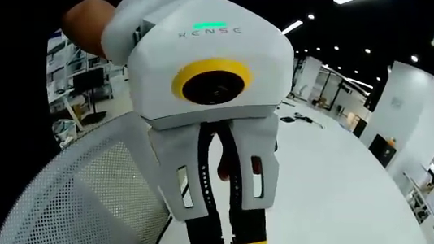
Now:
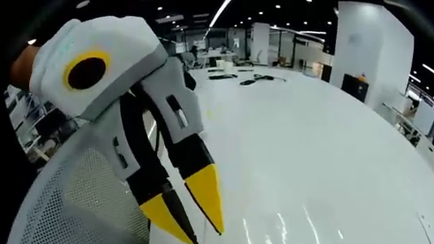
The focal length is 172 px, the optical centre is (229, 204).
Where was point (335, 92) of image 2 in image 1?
[362, 151]
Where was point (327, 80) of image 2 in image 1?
[358, 135]
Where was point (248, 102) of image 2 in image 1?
[282, 141]
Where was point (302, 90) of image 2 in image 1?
[334, 143]
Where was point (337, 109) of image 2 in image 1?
[360, 172]
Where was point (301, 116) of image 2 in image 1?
[326, 172]
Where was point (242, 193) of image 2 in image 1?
hidden
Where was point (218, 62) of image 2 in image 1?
hidden
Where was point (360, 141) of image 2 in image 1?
[371, 211]
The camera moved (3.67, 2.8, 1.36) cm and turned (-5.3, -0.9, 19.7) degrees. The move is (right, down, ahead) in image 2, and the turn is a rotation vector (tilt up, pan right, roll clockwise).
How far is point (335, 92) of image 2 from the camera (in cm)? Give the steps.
In image 1: (362, 151)
Lens distortion: too large to triangulate
Depth by eye ≈ 84.4 cm
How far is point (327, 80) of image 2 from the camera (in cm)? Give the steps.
In image 1: (358, 135)
Lens distortion: too large to triangulate
Depth by eye ≈ 200.8 cm
